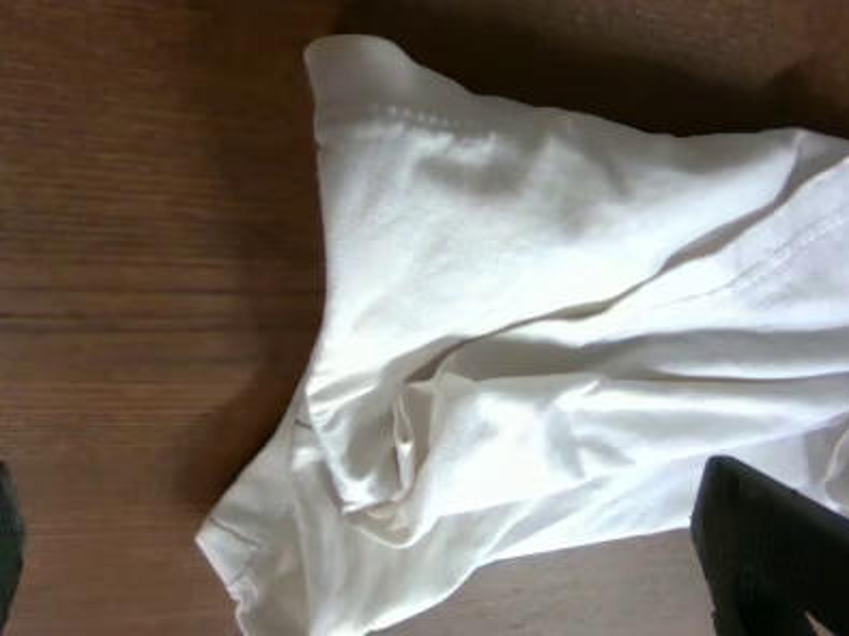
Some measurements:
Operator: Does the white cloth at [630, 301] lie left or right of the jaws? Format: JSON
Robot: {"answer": "right"}
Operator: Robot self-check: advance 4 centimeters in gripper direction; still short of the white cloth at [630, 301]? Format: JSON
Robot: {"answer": true}
